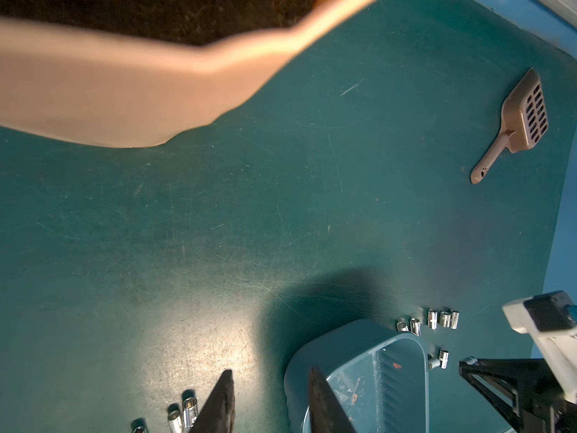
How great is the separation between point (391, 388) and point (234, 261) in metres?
0.272

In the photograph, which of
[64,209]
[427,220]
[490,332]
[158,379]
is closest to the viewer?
[64,209]

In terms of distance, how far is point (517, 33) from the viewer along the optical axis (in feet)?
1.277

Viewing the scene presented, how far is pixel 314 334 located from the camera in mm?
283

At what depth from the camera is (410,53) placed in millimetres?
300

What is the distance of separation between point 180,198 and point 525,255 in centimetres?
62.2

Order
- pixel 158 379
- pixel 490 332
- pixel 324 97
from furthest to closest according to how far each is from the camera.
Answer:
1. pixel 490 332
2. pixel 324 97
3. pixel 158 379

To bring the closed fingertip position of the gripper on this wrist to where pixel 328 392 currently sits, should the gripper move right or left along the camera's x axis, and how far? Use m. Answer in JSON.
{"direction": "right", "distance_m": 0.019}

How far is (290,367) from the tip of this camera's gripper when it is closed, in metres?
0.190

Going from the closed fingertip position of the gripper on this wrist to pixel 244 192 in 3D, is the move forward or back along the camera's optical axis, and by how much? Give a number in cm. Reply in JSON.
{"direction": "forward", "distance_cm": 13.2}

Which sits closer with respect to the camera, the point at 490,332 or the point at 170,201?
the point at 170,201

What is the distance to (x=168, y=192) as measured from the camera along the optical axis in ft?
0.641

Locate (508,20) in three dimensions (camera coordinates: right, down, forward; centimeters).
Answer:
(31.1, -26.1, 37.6)

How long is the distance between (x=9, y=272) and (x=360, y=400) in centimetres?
39.5

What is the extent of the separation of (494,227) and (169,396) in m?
0.523

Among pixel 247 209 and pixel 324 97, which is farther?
pixel 324 97

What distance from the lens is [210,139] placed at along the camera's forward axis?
0.206 metres

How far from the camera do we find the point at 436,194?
35.2cm

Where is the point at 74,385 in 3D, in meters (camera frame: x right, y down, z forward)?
(-0.173, 0.128, 0.180)

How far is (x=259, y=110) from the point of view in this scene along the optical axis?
0.223 m

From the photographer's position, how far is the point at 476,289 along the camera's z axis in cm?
43.1

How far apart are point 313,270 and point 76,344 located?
220 millimetres

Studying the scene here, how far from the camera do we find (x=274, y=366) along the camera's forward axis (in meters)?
0.263

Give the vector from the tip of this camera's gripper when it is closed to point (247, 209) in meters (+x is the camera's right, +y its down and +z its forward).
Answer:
(-0.033, -0.059, 0.135)

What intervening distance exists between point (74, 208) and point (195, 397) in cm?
19.3

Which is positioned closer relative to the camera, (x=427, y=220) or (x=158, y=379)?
(x=158, y=379)

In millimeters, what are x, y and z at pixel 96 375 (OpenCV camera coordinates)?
(-159, 123, 186)
